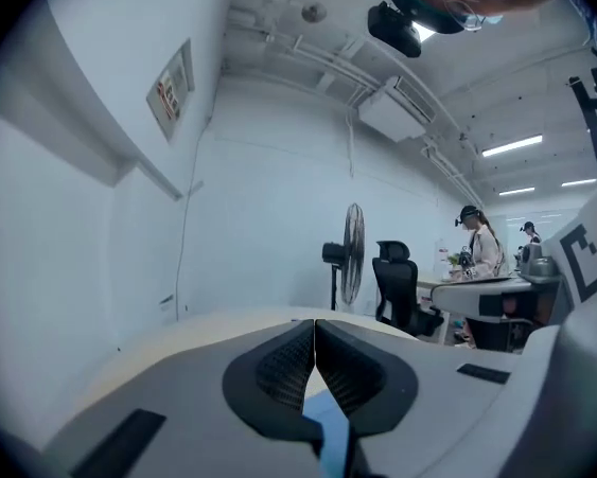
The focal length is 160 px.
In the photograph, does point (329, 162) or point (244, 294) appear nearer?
point (244, 294)

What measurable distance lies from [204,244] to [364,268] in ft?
6.230

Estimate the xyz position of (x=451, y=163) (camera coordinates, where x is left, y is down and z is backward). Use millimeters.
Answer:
(-3133, -1610, -2290)

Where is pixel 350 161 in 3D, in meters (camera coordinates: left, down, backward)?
(-0.703, -1.080, -2.011)

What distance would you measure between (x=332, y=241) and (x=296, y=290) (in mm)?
711

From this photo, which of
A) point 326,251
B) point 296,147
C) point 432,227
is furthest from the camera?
point 432,227

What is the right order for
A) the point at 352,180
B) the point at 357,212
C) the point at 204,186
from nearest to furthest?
the point at 357,212
the point at 204,186
the point at 352,180

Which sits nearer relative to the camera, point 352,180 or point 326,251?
point 326,251

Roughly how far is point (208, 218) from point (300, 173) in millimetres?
1083

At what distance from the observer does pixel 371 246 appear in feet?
6.835

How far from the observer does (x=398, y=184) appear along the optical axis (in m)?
2.368

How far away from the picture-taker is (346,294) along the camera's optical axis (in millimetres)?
1078

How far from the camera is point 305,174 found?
5.807 ft

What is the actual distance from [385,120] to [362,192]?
1.171 m

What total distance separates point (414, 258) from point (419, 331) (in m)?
1.864

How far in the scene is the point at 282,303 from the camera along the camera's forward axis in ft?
5.317

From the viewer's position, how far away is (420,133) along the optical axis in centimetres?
182.4

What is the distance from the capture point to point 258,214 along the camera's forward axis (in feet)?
5.155

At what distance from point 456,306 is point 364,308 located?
222.5 cm

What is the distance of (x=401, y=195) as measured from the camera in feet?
7.837

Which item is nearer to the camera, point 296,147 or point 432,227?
point 296,147

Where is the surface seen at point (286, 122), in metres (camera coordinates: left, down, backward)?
(0.165, -1.412, -1.695)

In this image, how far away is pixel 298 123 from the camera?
1.748 m
